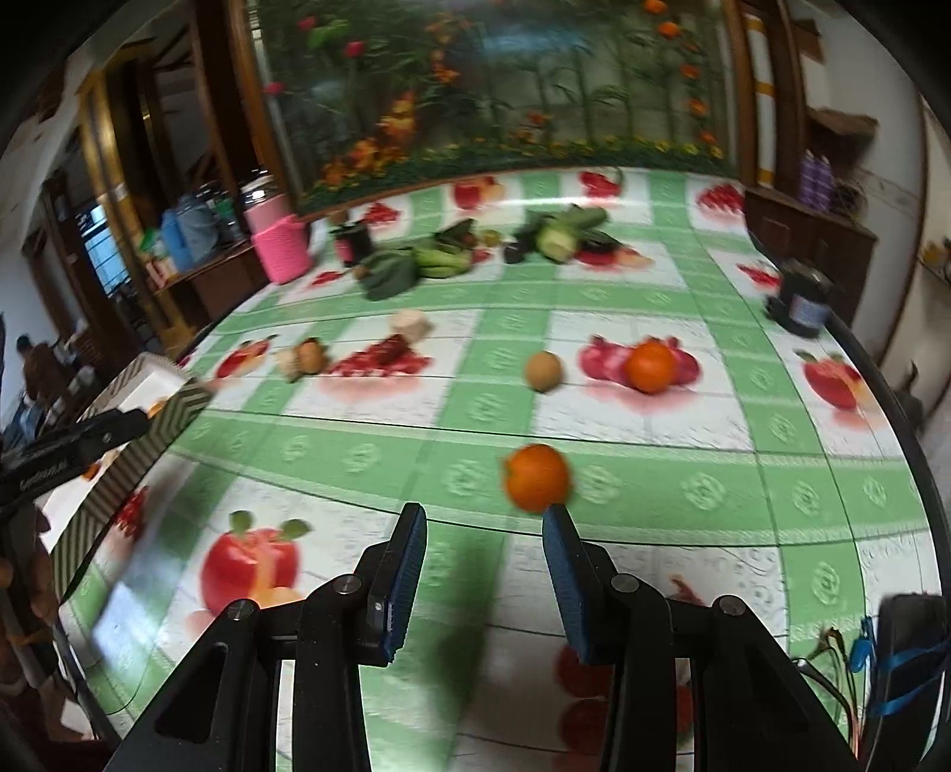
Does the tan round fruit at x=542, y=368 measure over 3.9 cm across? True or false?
false
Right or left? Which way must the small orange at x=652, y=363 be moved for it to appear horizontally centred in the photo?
left
